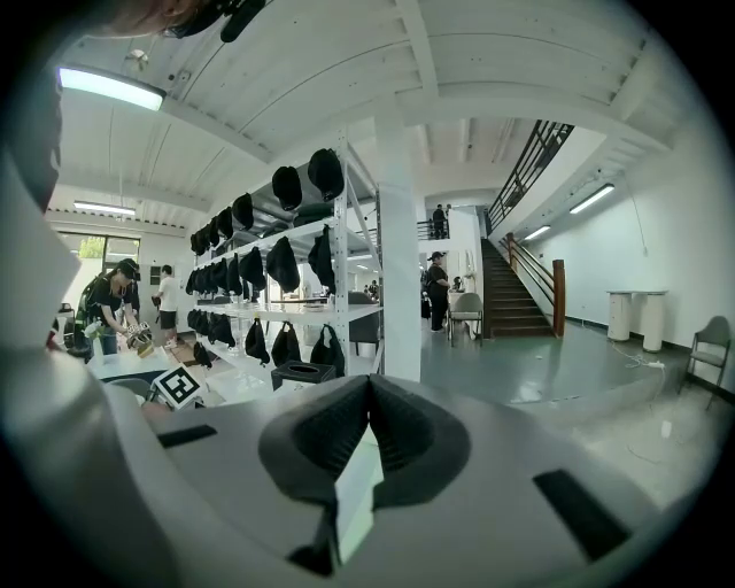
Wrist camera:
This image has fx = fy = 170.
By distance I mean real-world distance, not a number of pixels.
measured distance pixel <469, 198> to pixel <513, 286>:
4.1 m.
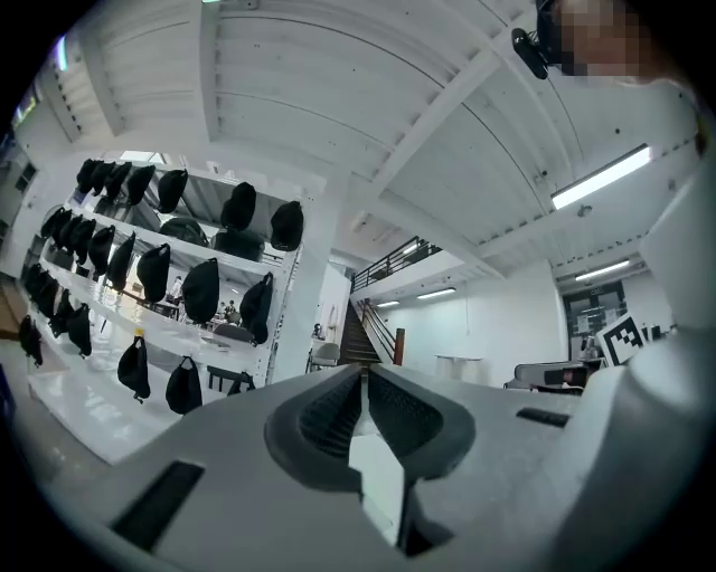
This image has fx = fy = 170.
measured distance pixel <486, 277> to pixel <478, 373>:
2.1 m.
